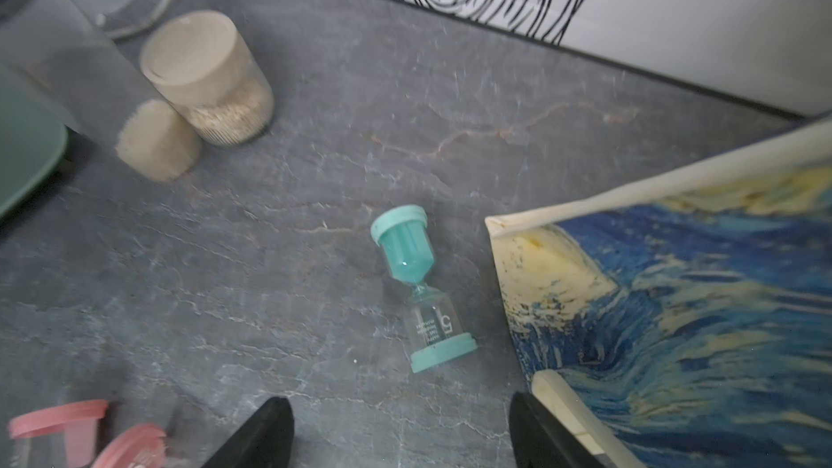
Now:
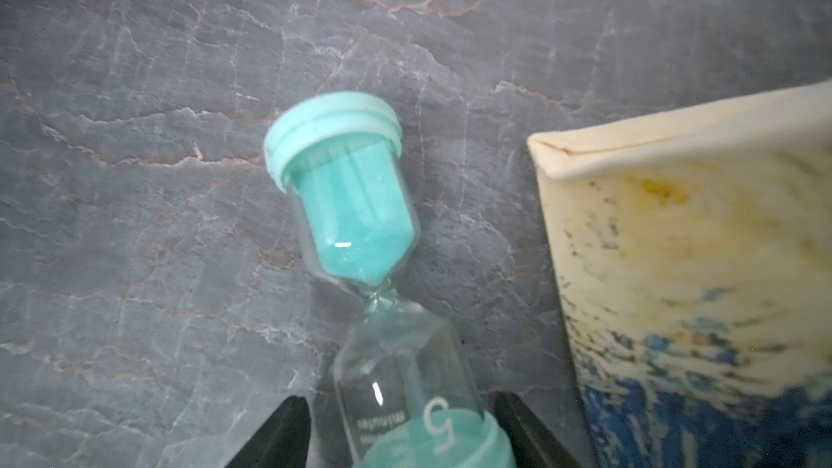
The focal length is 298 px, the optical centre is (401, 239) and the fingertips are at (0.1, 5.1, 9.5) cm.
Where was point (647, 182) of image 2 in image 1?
[531, 240]
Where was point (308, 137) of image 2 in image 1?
[391, 223]
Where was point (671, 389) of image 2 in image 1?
[542, 324]
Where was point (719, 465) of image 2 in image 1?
[569, 361]
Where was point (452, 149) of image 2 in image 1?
[449, 223]
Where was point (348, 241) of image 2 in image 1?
[406, 262]
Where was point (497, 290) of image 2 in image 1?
[472, 289]
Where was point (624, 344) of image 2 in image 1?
[525, 308]
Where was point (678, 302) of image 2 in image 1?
[543, 288]
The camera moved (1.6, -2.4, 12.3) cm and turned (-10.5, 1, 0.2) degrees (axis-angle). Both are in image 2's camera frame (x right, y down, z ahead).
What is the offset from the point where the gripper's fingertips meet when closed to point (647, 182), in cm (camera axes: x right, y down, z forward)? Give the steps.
Same point in image 1: (531, 240)
Lens distortion: small
Without the rotation = (531, 240) rotated by (10.5, -1, -0.2) degrees = (527, 185)
Disparity in x = 527 - 647 = -120 px
Pixels from centre = 527 - 401 = 126 px
Depth = (focal length * move right - pixels from centre * move ahead) / disparity = (298 * 1.6 - 126 * 12.3) / (-120) = (476.8 - 1549.8) / (-120) = -1073 / (-120) = 8.9 cm
Right of the camera = (x - centre x) * depth / focal length = (647 - 401) * 8.9 / 298 = 7.3 cm
Down from the camera = (y - centre y) * depth / focal length = (182 - 239) * 8.9 / 298 = -1.7 cm
From the fingertips = (right, down, depth) - fingertips = (7.3, -1.7, 8.9) - (0.1, 5.1, 9.5) = (7.2, -6.8, -0.6) cm
Between the fingers? no
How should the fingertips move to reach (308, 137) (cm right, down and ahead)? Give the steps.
Same point in image 1: (391, 223)
Lens distortion: small
Without the rotation = (391, 223) rotated by (10.5, -1, -0.2) degrees = (385, 167)
Disparity in x = 385 - 308 = 77 px
Pixels from centre = 385 - 401 = -16 px
Depth = (focal length * move right - pixels from centre * move ahead) / disparity = (298 * 1.6 - (-16) * 12.3) / 77 = (476.8 - (-196.8)) / 77 = 673.6 / 77 = 8.7 cm
Right of the camera ~ -2.7 cm
Down from the camera ~ -2.8 cm
From the fingertips = (right, down, depth) - fingertips = (-2.7, -2.8, 8.7) - (0.1, 5.1, 9.5) = (-2.8, -7.9, -0.8) cm
Between the fingers? no
